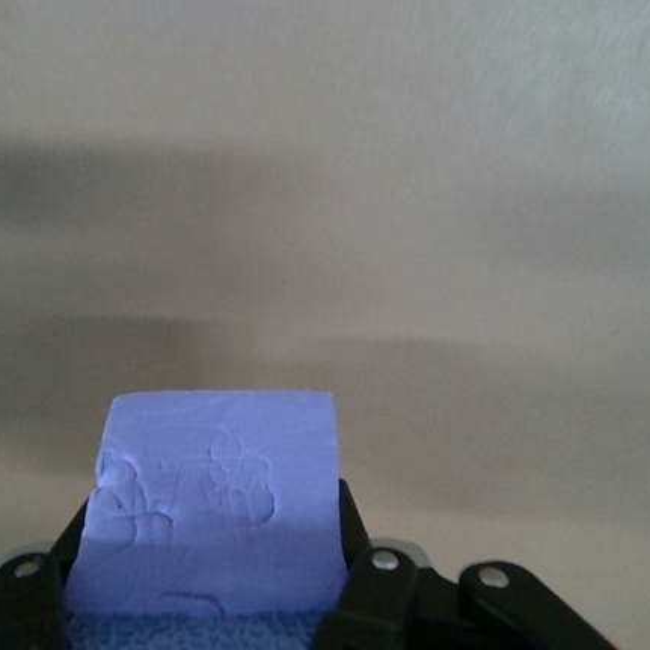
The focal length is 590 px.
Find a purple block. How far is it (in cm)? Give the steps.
Location: (213, 507)
Opposite edges: (89, 502), (337, 502)
Span in the image = 337 - 89 = 248 px
Physical span ~ 5.2 cm
Depth = focal length * physical span / span in the image = 590 * 5.2 / 248 = 12.4 cm
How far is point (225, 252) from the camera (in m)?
0.239
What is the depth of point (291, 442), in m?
0.133
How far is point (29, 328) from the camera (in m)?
0.258
